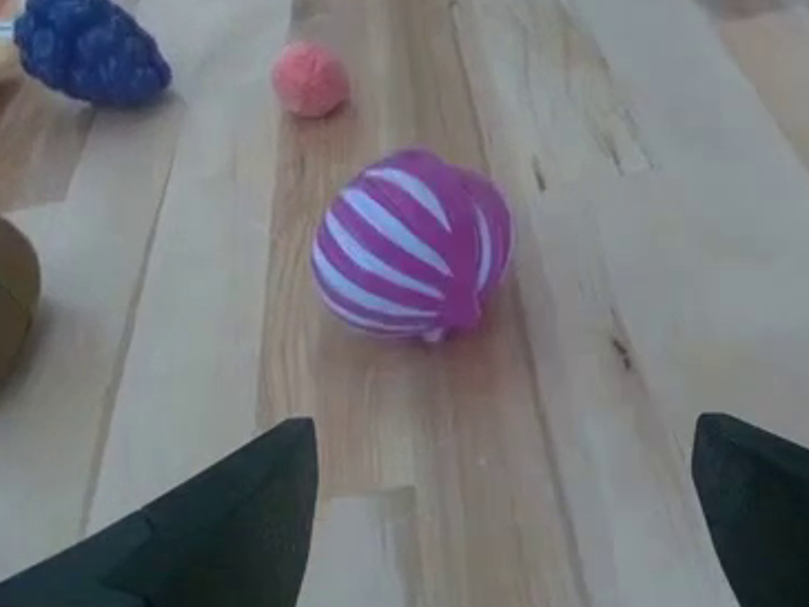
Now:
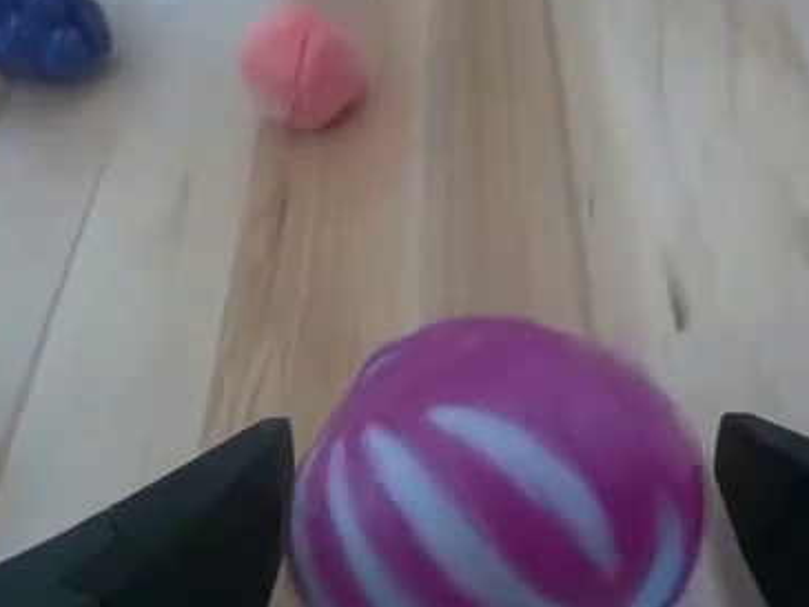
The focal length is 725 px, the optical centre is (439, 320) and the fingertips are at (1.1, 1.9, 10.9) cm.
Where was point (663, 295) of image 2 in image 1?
[532, 175]
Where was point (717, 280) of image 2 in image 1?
[559, 165]
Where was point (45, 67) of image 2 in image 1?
[131, 92]
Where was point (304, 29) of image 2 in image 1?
[314, 53]
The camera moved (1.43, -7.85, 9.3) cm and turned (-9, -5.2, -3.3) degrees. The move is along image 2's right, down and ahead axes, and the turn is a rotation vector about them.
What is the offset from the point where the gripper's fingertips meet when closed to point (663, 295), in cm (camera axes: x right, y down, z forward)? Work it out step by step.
Same point in image 1: (532, 175)
Lens distortion: small
With the camera's turn undone = (532, 175) rotated by (9, 5.2, 3.3) degrees = (618, 56)
Shift in y = 56 - 295 = -239 px
Pixels from centre = 56 - 320 = -264 px
Depth = (focal length * move down - pixels from centre * move ahead) / shift = (725 * (-7.85) - (-264) * 9.3) / (-239) = (-5691.25 - (-2455.2)) / (-239) = -3236.05 / (-239) = 13.5 cm
Right of the camera = (x - centre x) * depth / focal length = (663 - 439) * 13.5 / 725 = 4.2 cm
Down from the camera = (y - centre y) * depth / focal length = (295 - 320) * 13.5 / 725 = -0.5 cm
From the fingertips = (right, down, depth) - fingertips = (4.2, -0.5, 13.5) - (1.1, 1.9, 10.9) = (3.1, -2.4, 2.6) cm
Would closing now pinch that exact spot? no
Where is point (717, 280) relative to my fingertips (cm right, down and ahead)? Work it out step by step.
Same point in image 1: (559, 165)
Lens distortion: small
With the camera's turn undone = (559, 165) rotated by (9, 5.2, 3.3) degrees = (648, 46)
Shift in y = 46 - 280 = -234 px
Pixels from centre = 46 - 320 = -274 px
Depth = (focal length * move down - pixels from centre * move ahead) / shift = (725 * (-7.85) - (-274) * 9.3) / (-234) = (-5691.25 - (-2548.2)) / (-234) = -3143.05 / (-234) = 13.4 cm
Right of the camera = (x - centre x) * depth / focal length = (717 - 439) * 13.4 / 725 = 5.1 cm
Down from the camera = (y - centre y) * depth / focal length = (280 - 320) * 13.4 / 725 = -0.7 cm
From the fingertips = (right, down, depth) - fingertips = (5.1, -0.7, 13.4) - (1.1, 1.9, 10.9) = (4.0, -2.6, 2.5) cm
Would closing now pinch that exact spot? no
